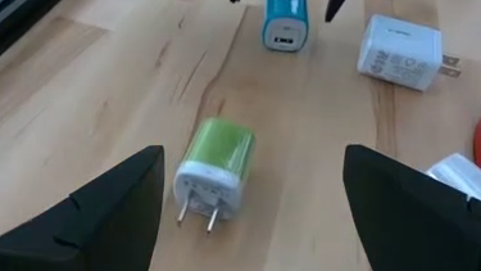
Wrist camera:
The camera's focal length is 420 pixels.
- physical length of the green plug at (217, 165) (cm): 4.3
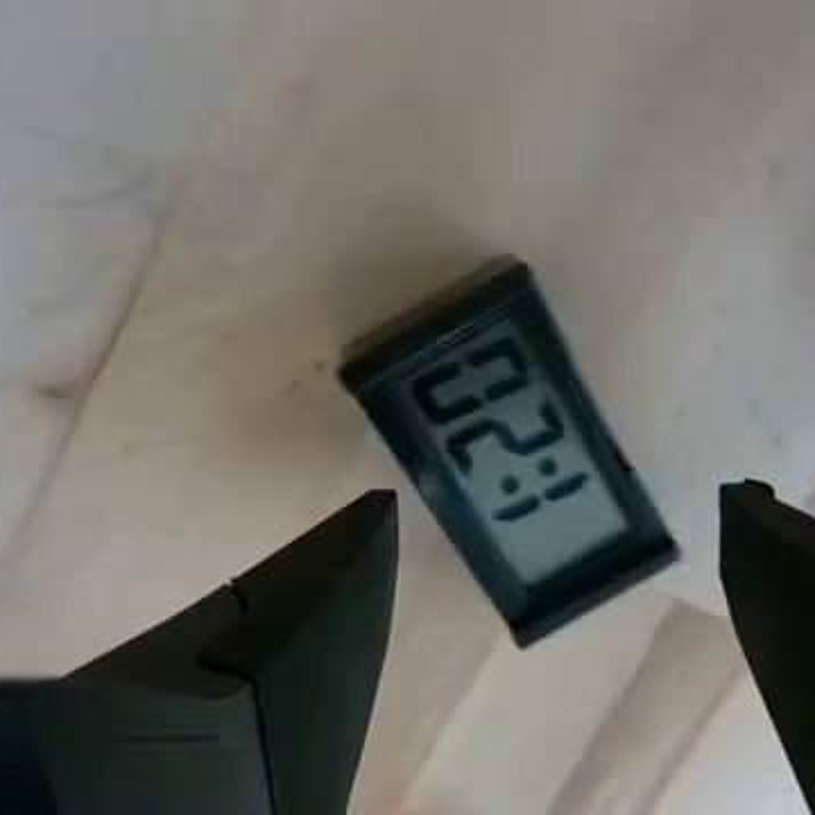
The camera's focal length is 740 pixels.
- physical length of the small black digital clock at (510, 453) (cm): 6.5
